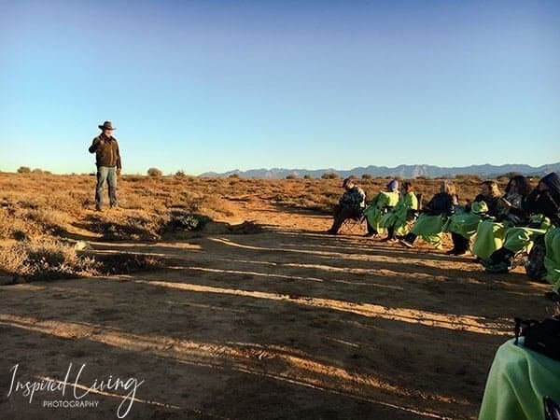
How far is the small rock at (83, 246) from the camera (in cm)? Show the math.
Endpoints: (74, 246), (92, 246)
Physical size ~ 33.2 cm
Size in pixels = 92 - 74 = 18 px
Focal length ~ 430 px
Depth = focal length * physical size / size in pixels = 430 * 33.2 / 18 = 793.1 cm
